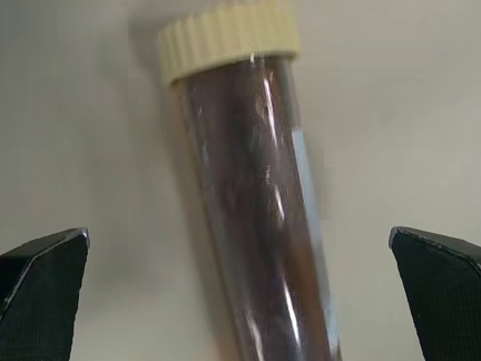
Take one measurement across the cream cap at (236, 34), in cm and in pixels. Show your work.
Real size ≈ 3.7 cm
Endpoints: (158, 52), (295, 21)
Size in the image = √((295 - 158)² + (52 - 21)²) = 140 px
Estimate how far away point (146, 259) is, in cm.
13.4
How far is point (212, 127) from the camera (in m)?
0.110
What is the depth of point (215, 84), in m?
0.107
